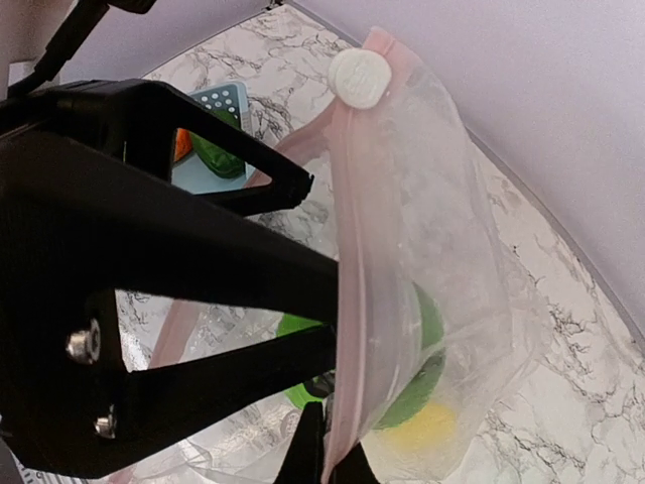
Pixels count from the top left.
depth of the surface at (301, 305)
Reply in plain English.

Approximately 6.1 cm.

The surface at (570, 362) or the surface at (80, 147), which one's closer? Reply in plain English.

The surface at (80, 147) is closest.

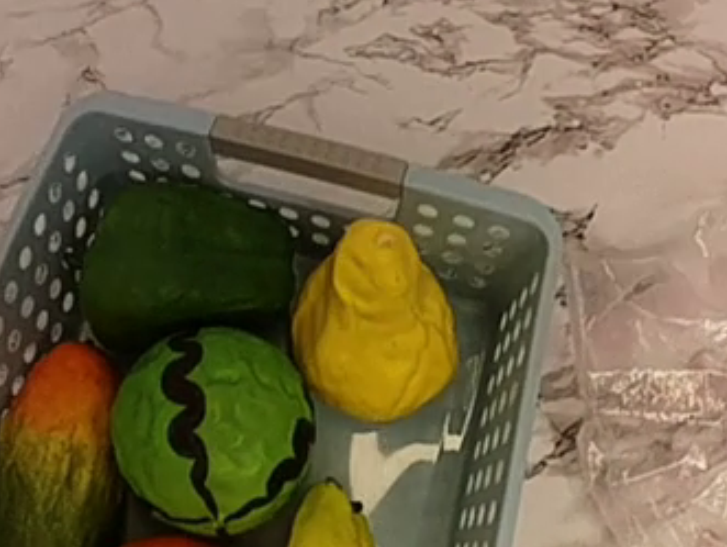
depth of the surface at (38, 227)
Reply in plain English.

Approximately 28.4 cm.

